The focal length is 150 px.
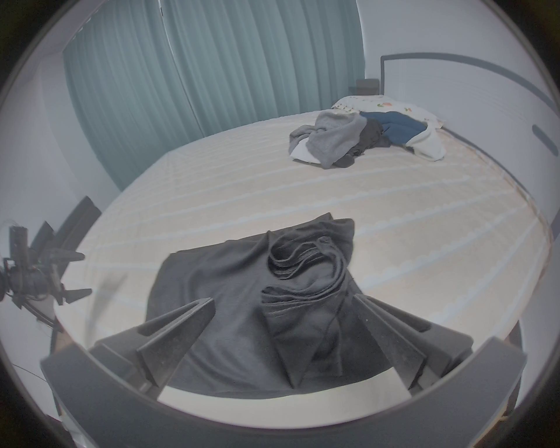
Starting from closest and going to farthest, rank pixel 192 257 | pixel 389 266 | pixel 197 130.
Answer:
pixel 389 266 < pixel 192 257 < pixel 197 130

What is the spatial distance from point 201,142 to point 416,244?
127.9 cm

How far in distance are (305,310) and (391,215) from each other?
0.684 feet

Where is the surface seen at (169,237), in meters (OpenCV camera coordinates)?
(-0.239, 0.028, 0.283)

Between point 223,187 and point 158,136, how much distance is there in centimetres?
164.9

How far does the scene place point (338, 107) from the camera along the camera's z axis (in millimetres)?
926

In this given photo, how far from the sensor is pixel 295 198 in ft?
0.95

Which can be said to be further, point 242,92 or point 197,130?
point 197,130

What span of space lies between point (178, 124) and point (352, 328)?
6.157ft

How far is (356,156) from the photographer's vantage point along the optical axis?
0.37 metres

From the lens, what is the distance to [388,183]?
0.898 feet

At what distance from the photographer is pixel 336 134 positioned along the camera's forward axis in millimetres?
301

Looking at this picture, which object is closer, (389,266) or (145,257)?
(389,266)

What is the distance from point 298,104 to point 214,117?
814 millimetres

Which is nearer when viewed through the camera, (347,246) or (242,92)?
(347,246)

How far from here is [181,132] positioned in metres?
1.23

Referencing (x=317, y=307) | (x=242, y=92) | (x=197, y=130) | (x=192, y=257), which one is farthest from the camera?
(x=197, y=130)

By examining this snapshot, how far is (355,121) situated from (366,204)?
23.5 cm

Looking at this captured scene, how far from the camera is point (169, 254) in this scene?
0.25 meters

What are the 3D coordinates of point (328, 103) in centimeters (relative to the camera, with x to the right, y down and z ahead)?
(48.9, -120.3, 120.8)

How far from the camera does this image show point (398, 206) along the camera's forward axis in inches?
8.99

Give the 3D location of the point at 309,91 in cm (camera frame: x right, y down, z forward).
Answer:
(27.2, -122.8, 109.7)

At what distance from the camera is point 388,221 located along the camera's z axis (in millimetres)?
212
